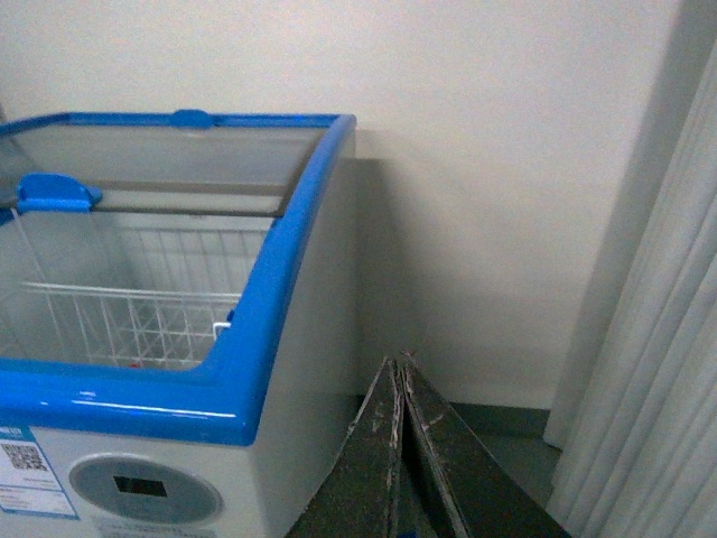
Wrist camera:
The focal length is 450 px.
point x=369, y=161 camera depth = 770 mm
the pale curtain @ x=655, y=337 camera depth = 603 mm
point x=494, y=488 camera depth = 64 mm
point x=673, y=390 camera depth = 578 mm
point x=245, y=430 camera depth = 245 mm
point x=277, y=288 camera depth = 327 mm
